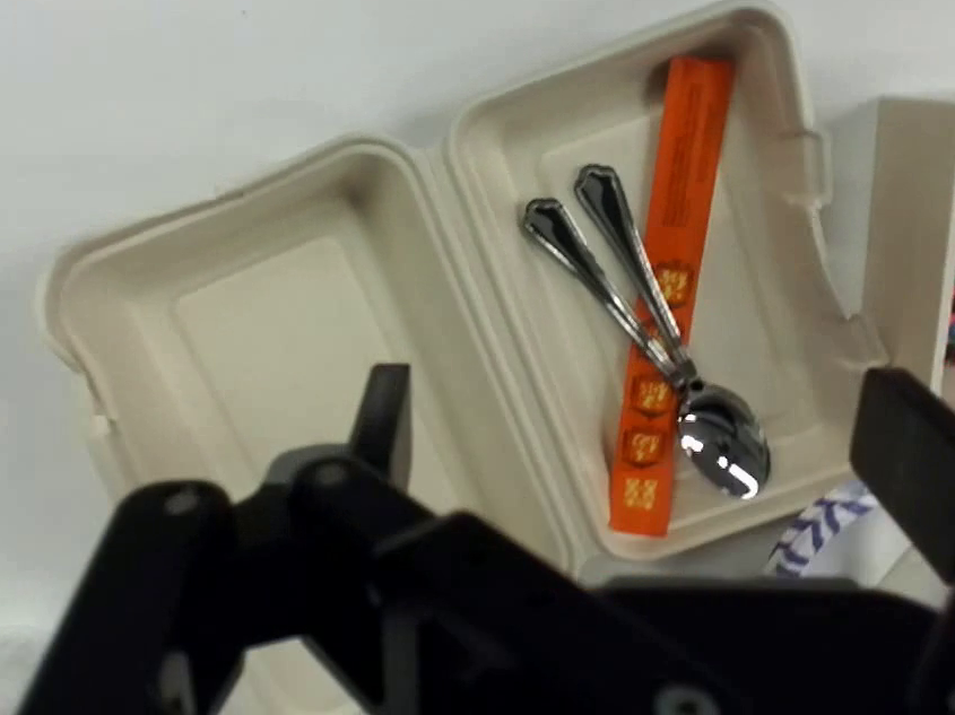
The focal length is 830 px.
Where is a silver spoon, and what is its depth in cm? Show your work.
Position in the image: (722, 439)
Edge pixels: (550, 199), (760, 490)
Size in the image = sqrt((760 - 550)^2 + (490 - 199)^2) = 359 px
Real size: about 17.0 cm
Distance from the camera = focal length * real size / size in the image = 830 * 17.0 / 359 = 39.3 cm
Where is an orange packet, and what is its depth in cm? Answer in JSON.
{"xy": [702, 78], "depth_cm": 34.4}
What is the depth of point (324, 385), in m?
0.387
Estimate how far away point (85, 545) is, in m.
0.419
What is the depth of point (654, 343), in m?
0.378
